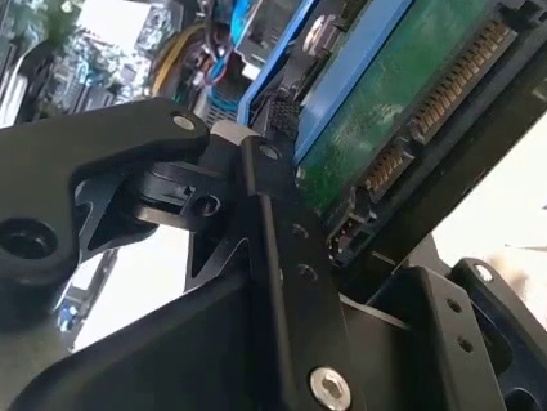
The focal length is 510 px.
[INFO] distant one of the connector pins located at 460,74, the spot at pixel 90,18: The spot at pixel 90,18.
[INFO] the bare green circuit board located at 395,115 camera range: 10.3 cm.
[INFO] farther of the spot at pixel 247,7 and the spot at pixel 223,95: The spot at pixel 223,95.
